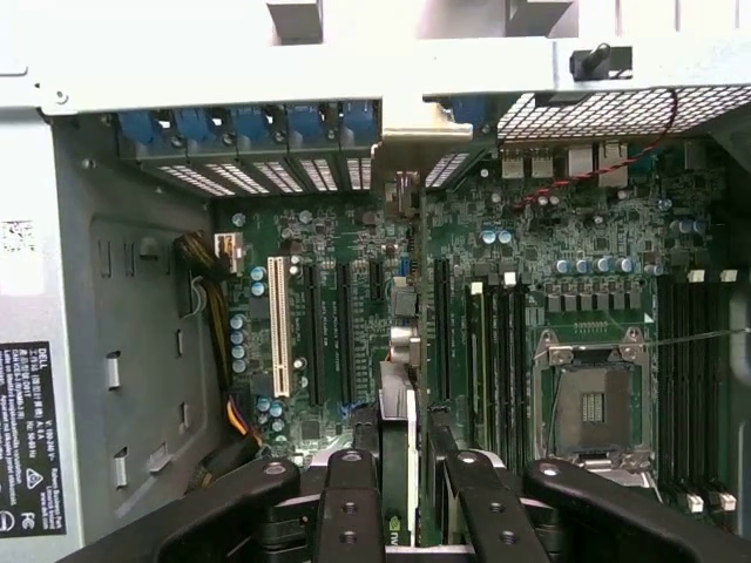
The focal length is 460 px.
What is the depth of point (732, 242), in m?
0.29
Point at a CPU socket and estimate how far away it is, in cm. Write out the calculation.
Pixel: (591, 404)
Edges: (532, 398), (650, 398)
Size in pixels = 650 − 532 = 118 px
True size ≈ 7.8 cm
Distance from the camera = focal length × true size / size in pixels = 460 × 7.8 / 118 = 30.4 cm
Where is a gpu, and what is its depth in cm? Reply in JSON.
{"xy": [399, 392], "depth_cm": 14.4}
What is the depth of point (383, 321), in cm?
29.4
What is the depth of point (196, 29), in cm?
30.1
